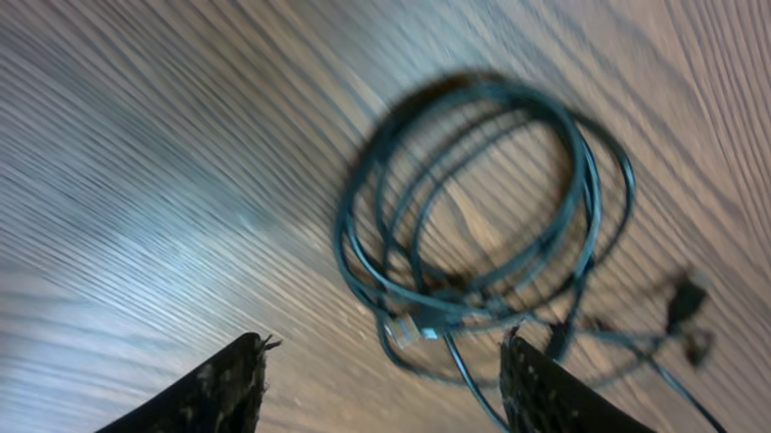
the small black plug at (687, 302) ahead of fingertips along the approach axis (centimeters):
15
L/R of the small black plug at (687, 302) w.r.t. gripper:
right
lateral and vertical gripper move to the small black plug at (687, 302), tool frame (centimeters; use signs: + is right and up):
21, -10
